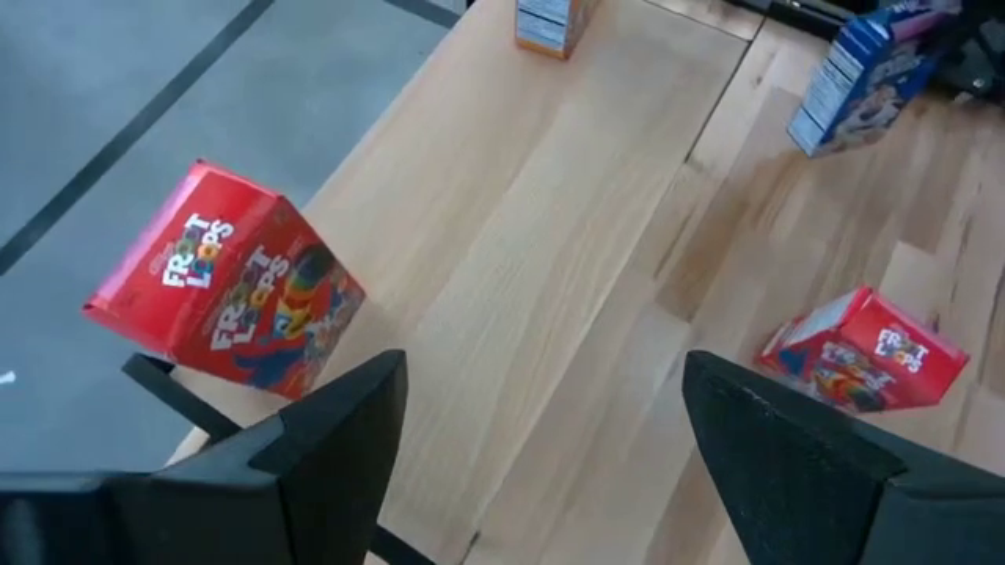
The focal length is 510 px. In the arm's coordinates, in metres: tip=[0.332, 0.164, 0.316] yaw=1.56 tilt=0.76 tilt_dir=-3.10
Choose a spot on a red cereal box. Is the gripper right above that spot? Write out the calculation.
Red cereal box: pixel (236, 298)
Going straight down, the gripper lands at: (539, 472)
Gap right in the image ≈ -0.119 m
Gap up in the image ≈ 0.048 m
Image right, in the arm's axes = (cos(yaw), sin(yaw)) = (cos(1.56), sin(1.56)) = (0.011, 1.000)
Image up, in the arm's axes = (-sin(yaw), cos(yaw)) = (-1.000, 0.011)
Move = gap right * image right + gap up * image up = -0.119 * (0.011, 1.000) + 0.048 * (-1.000, 0.011) = (-0.049, -0.118) m
Goal = tip + move = (0.332, 0.164) + (-0.049, -0.118) = (0.283, 0.046) m
Distance to move = sqrt((-0.049)^2 + (-0.118)^2) = 0.128 m
Lined up (within 0.02 m)? 0.128 >= 0.02, so no
